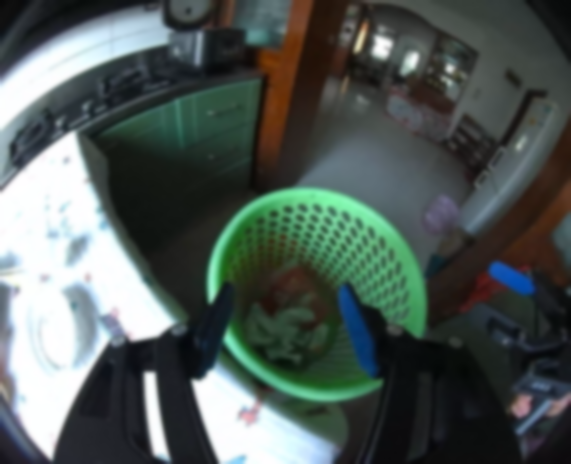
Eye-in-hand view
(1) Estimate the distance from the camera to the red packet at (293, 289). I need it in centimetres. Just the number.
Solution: 36
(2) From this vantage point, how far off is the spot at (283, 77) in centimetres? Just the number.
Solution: 75
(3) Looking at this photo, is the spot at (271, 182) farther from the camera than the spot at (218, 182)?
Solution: Yes
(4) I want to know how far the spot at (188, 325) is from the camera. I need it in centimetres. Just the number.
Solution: 8
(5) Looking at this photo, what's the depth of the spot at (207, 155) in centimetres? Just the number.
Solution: 85
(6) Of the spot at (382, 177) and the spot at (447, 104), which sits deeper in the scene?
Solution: spot at (447, 104)
